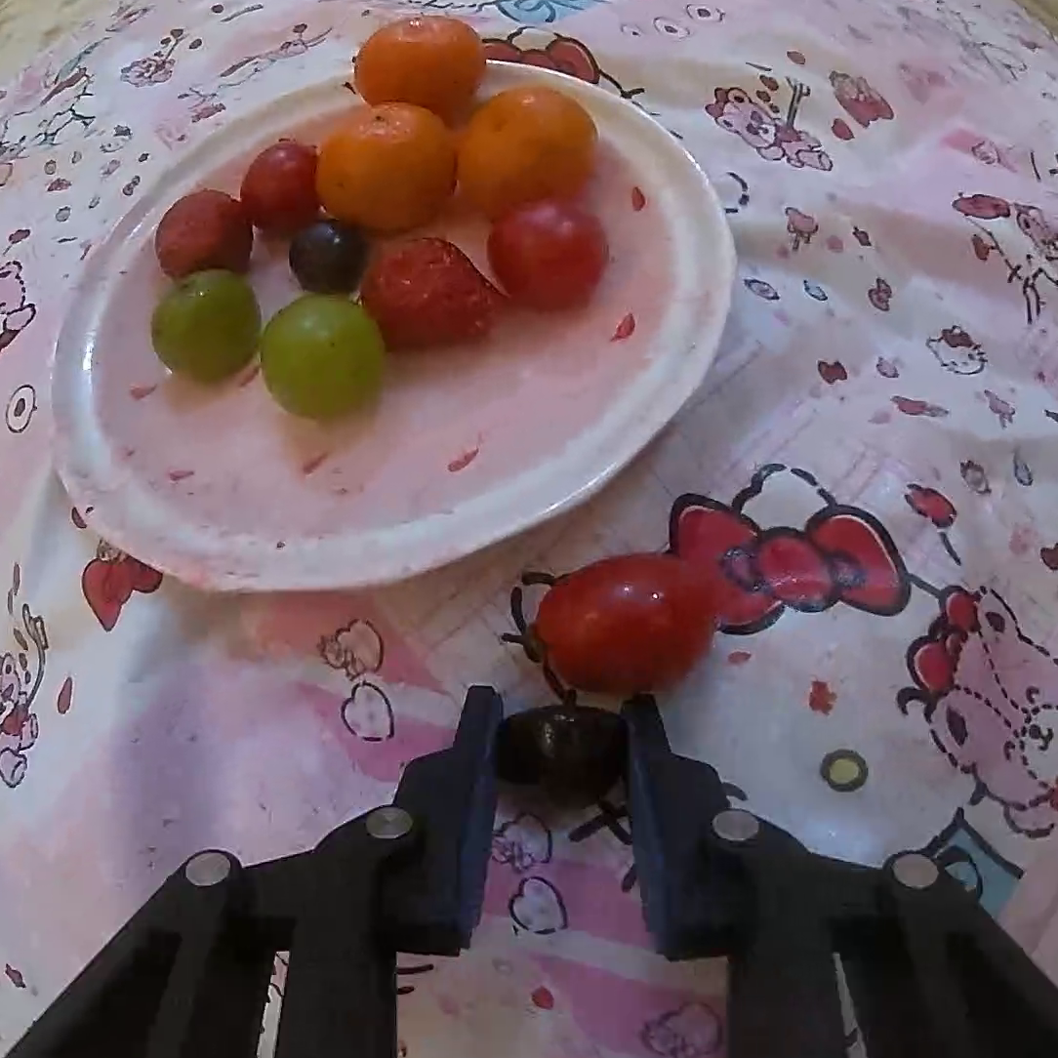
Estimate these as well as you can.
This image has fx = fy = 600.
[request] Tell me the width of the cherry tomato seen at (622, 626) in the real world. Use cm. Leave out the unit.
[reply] 3.6
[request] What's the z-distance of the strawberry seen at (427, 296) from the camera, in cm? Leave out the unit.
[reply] 13.4
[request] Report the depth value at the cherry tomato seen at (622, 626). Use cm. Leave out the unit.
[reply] 11.0
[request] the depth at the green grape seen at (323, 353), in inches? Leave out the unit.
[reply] 4.9
